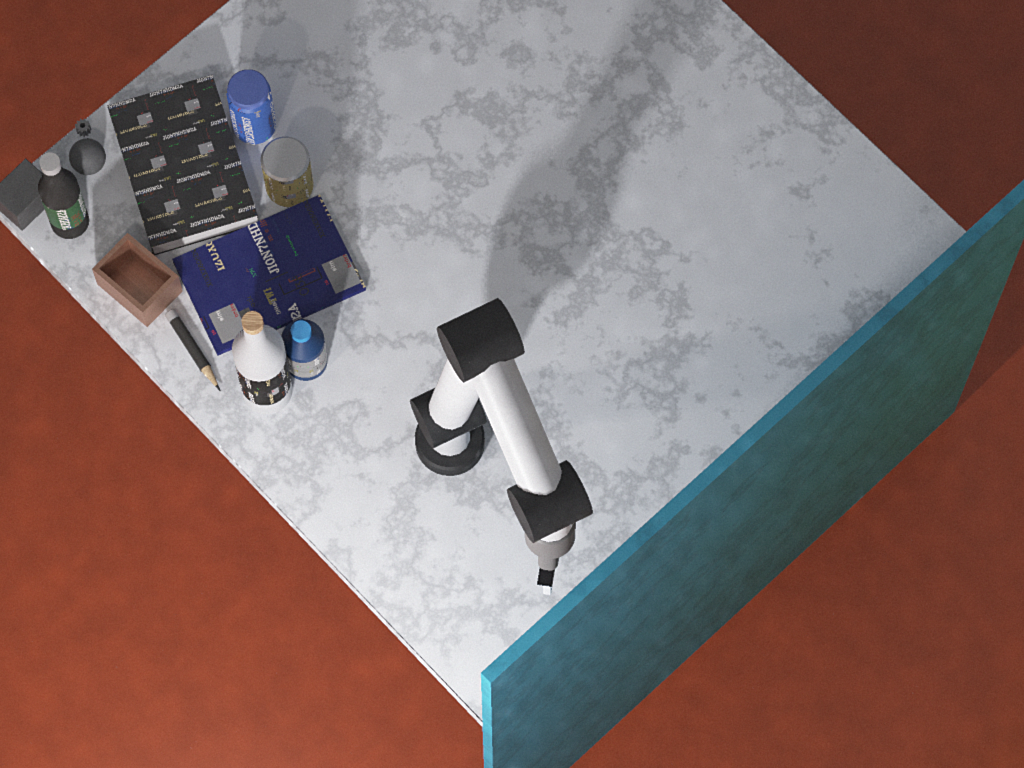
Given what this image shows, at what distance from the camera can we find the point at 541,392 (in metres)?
4.90

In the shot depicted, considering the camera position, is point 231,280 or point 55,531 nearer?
point 231,280

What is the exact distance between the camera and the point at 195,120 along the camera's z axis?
5.01 metres

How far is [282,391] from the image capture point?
15.848 feet

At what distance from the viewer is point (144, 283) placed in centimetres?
495.7

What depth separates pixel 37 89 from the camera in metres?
5.83

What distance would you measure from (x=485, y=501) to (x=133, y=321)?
1.991 feet

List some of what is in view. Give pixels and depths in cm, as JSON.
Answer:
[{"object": "jar", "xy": [251, 106], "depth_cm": 490.3}, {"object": "book", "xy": [269, 272], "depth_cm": 495.2}]

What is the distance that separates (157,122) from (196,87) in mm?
83

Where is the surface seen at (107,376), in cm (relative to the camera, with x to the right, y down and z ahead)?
(-70.2, -1.3, 564.9)

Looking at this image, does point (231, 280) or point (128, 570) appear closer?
point (231, 280)

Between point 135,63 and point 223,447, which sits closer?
point 223,447

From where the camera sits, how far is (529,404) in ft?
13.68

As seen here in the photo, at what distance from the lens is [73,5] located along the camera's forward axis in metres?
5.88

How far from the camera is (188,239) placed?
496.5cm

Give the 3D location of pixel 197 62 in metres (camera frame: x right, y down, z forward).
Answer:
(-0.491, -0.502, 5.082)

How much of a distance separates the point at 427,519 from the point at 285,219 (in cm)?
52.4

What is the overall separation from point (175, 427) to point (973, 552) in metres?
1.39
